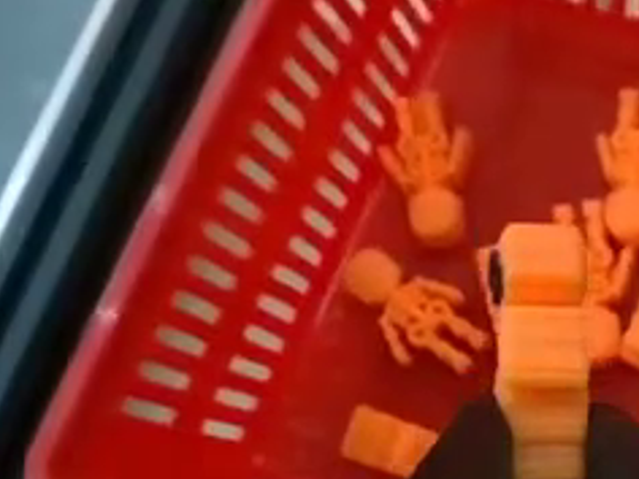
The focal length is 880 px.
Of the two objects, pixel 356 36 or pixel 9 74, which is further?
pixel 9 74

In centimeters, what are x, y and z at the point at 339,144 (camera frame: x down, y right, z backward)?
(-2.0, 0.5, -19.3)

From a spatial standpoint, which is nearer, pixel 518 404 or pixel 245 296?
pixel 518 404

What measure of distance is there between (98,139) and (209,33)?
3.7 centimetres

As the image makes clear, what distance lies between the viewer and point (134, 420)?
16.4cm

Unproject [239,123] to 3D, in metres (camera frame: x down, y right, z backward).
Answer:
(-0.021, -0.014, -0.168)

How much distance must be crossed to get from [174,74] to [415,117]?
6.0 cm

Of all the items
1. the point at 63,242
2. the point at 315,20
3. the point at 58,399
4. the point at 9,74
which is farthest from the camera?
the point at 9,74

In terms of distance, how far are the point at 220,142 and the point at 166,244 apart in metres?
0.021

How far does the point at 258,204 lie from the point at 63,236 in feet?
0.188

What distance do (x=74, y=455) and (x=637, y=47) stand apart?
0.469ft

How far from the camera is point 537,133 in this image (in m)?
0.194

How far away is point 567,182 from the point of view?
0.188 metres

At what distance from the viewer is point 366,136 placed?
19.8cm

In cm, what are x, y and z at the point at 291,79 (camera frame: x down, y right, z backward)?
(-3.1, -0.5, -17.5)

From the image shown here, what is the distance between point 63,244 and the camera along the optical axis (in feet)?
0.692

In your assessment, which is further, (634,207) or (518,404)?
(634,207)

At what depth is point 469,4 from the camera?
8.16 inches

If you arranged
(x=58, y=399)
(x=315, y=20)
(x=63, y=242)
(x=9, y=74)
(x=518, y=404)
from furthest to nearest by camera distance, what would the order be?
(x=9, y=74)
(x=63, y=242)
(x=315, y=20)
(x=58, y=399)
(x=518, y=404)

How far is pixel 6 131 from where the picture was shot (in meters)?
1.351

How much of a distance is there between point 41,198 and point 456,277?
98mm

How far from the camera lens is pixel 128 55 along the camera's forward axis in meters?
0.222

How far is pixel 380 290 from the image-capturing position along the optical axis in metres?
0.186
